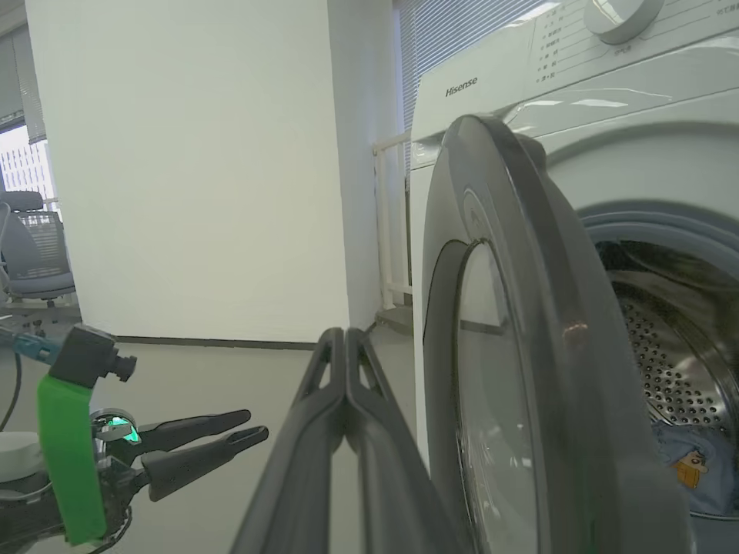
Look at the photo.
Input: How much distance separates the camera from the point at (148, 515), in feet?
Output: 2.4
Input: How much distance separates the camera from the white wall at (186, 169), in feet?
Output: 5.0
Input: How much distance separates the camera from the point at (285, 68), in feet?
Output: 4.4
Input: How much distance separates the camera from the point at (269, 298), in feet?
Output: 5.2
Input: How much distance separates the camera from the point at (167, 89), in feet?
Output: 4.8
